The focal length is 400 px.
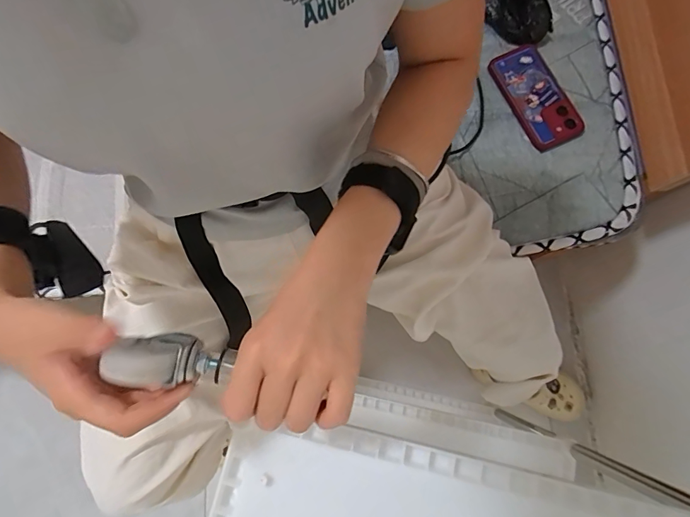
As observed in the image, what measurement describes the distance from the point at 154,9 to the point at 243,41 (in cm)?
3.9

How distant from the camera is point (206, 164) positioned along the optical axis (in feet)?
0.961

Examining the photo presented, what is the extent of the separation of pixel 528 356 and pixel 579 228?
0.208m

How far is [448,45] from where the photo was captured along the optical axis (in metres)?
0.306

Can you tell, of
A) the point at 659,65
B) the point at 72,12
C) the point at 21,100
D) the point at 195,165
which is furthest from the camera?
the point at 659,65

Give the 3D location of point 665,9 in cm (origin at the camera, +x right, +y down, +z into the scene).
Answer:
(40.7, -31.6, 51.4)

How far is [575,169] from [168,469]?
0.680 meters

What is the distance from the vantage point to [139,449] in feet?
1.541

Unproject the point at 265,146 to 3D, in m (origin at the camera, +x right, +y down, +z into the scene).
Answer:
(-0.057, -0.080, 0.291)

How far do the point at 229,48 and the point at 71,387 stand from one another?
0.652 ft

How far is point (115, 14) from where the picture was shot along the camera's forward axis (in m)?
0.162

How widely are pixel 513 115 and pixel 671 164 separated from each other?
0.210m

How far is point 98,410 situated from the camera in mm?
222

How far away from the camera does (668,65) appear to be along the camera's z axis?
51.0 cm

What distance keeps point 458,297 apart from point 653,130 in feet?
1.172

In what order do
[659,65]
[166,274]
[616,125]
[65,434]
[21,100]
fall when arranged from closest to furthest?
[21,100] → [166,274] → [659,65] → [616,125] → [65,434]

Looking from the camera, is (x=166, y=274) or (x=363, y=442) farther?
(x=166, y=274)

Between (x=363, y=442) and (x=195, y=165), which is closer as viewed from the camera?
(x=195, y=165)

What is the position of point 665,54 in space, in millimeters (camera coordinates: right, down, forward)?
(408, -260, 516)

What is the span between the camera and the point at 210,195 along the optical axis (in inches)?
13.11

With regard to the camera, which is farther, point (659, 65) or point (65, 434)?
point (65, 434)

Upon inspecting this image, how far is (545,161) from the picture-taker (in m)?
0.590

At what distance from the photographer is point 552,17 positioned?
1.982ft
